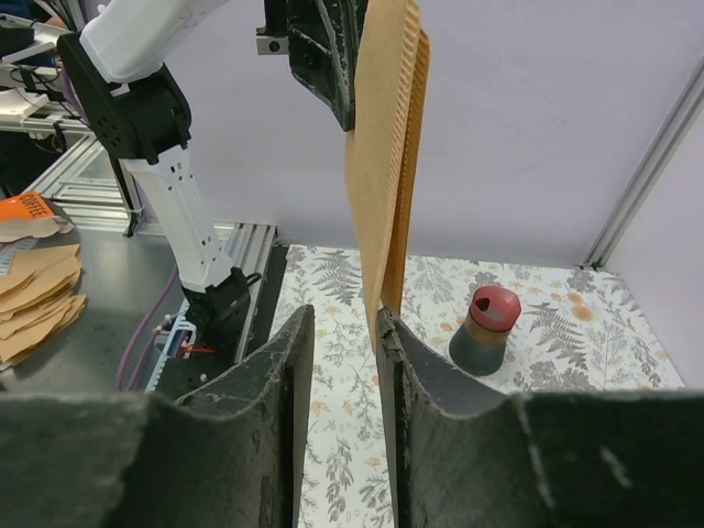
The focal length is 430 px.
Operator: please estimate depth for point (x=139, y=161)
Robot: roughly 19.1 inches
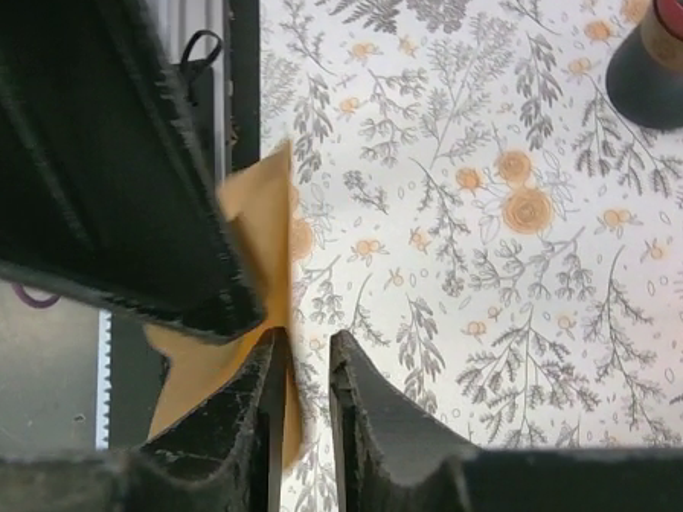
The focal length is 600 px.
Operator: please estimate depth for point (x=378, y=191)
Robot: roughly 21.0 inches
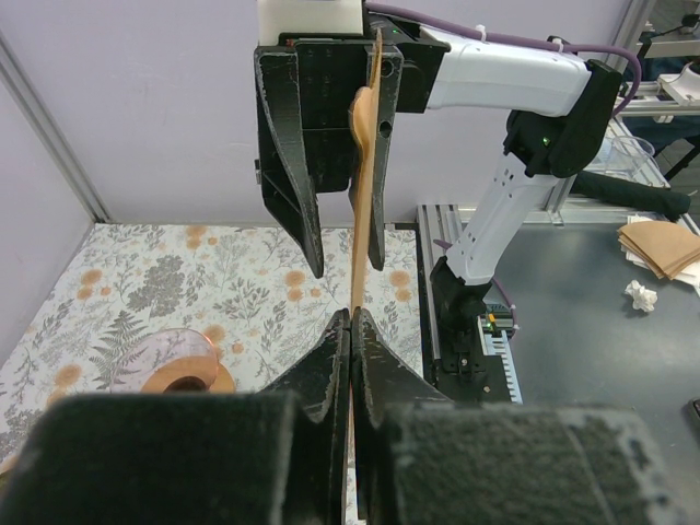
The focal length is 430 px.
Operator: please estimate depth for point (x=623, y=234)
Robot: roughly 34.4 inches
